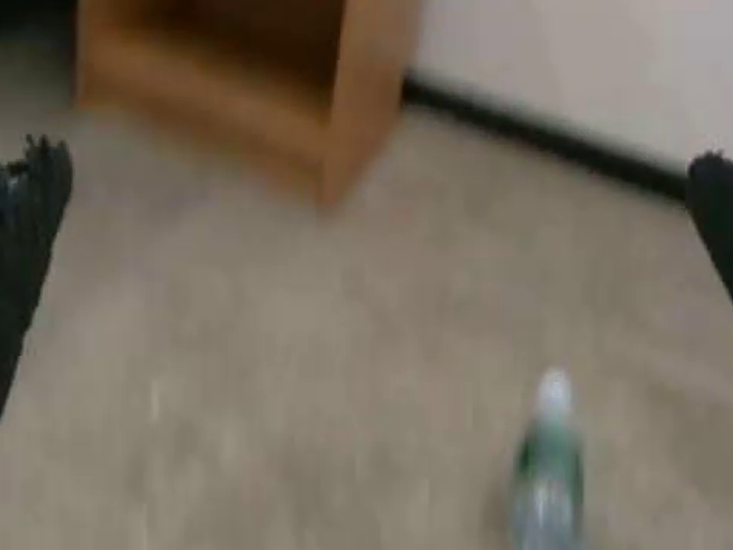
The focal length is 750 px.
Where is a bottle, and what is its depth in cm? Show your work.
Position in the image: (547, 479)
Edge pixels: (513, 470), (584, 473)
Size in pixels = √((584 − 513)² + (473 − 470)²) = 71 px
Real size ≈ 5.6 cm
Distance = focal length × real size ÷ size in pixels = 750 × 5.6 ÷ 71 = 59.2 cm
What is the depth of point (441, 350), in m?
0.79
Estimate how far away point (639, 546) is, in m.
0.64
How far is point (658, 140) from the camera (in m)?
1.16
